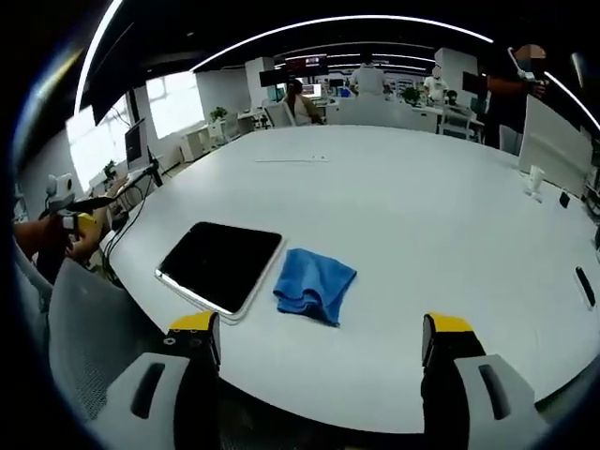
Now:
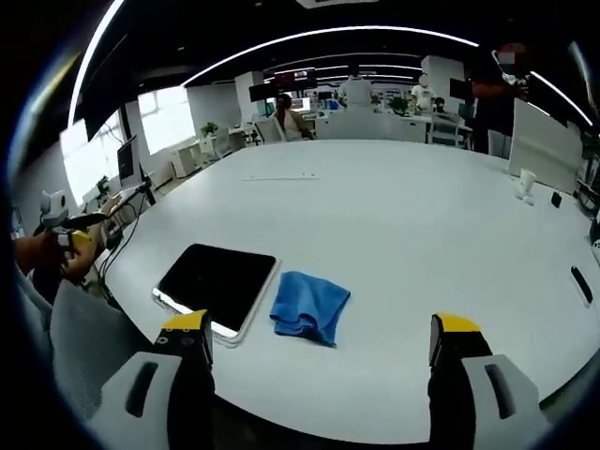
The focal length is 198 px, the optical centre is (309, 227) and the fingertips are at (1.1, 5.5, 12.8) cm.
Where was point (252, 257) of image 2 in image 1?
[258, 234]
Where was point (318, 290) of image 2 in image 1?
[323, 267]
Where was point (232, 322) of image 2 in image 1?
[235, 299]
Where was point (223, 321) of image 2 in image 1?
[226, 298]
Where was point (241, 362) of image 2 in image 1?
[243, 341]
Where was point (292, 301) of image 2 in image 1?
[296, 277]
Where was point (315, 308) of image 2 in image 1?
[320, 284]
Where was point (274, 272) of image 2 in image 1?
[279, 249]
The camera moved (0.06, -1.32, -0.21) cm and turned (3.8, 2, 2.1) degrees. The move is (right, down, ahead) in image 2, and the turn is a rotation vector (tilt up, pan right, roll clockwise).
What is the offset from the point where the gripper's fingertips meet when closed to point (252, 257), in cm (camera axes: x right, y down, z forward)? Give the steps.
In image 1: (258, 234)
Lens distortion: small
Without the rotation = (258, 234) rotated by (-3.8, -2, -2.1) degrees = (251, 249)
Shift in y = 249 - 257 = -8 px, too small to triangulate
Depth ≈ 33.2 cm
Right of the camera ≈ -10.0 cm
Down from the camera ≈ 5.2 cm
From the fingertips = (right, down, depth) - fingertips = (-10.0, 5.2, 33.2) - (1.1, 5.5, 12.8) = (-11.1, -0.3, 20.4) cm
Would the fingertips close on that exact spot? no
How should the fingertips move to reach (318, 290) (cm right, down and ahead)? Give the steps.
In image 1: (323, 267)
Lens distortion: small
Without the rotation = (323, 267) rotated by (-3.8, -2, -2.1) degrees = (318, 280)
Shift in y = 280 - 290 = -10 px
Pixels from centre = 280 - 227 = 53 px
Depth = (focal length × move down - pixels from centre × move ahead) / shift = (198 × (-1.32) - 53 × (-0.21)) / (-10) = (-261.36 - (-11.13)) / (-10) = -250.23 / (-10) = 25.0 cm
Right of the camera ≈ 1.1 cm
Down from the camera ≈ 8.3 cm
From the fingertips = (right, down, depth) - fingertips = (1.1, 8.3, 25.0) - (1.1, 5.5, 12.8) = (0.0, 2.8, 12.2) cm
Would the fingertips close on that exact spot? no
